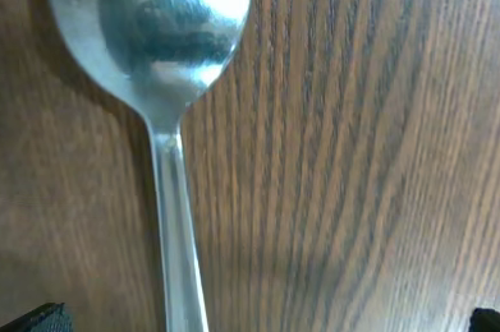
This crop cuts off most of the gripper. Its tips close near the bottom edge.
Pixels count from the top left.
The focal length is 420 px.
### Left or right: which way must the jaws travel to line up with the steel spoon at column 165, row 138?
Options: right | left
left

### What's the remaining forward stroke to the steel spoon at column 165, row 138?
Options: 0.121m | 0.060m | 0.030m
0.030m

